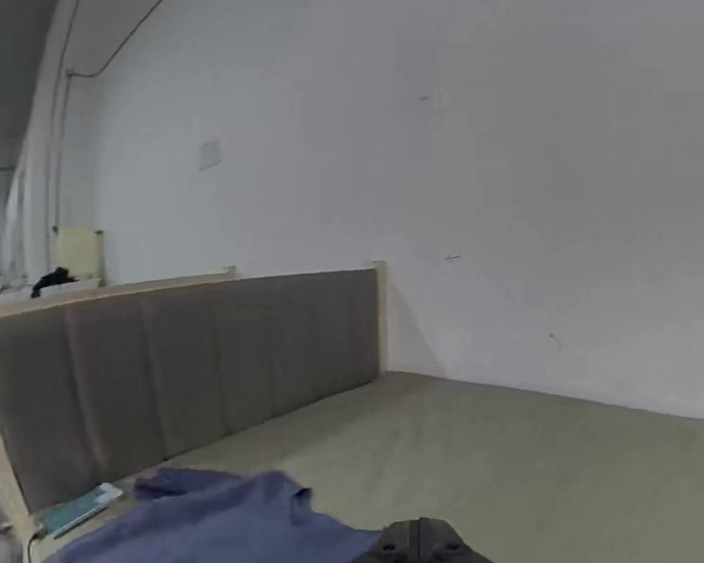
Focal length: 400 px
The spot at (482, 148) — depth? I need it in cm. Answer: 113.6 cm
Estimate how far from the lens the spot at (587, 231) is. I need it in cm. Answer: 95.2 cm
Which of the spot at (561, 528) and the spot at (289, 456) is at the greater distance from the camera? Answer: the spot at (289, 456)
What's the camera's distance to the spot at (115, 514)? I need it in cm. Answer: 52.8 cm
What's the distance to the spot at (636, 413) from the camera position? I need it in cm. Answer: 81.7 cm
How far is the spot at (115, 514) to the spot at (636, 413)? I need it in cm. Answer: 120.2 cm
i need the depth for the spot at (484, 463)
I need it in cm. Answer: 66.4 cm
